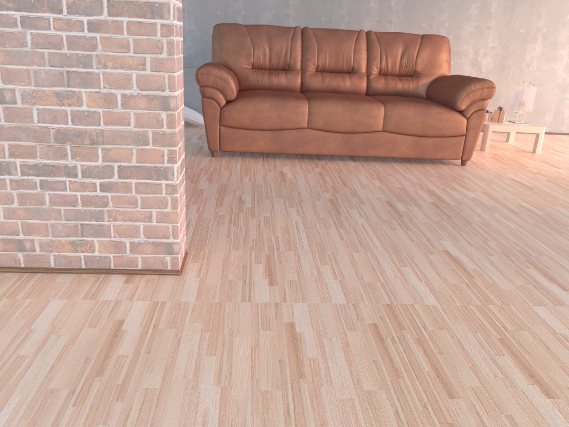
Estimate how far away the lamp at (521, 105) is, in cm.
451.4
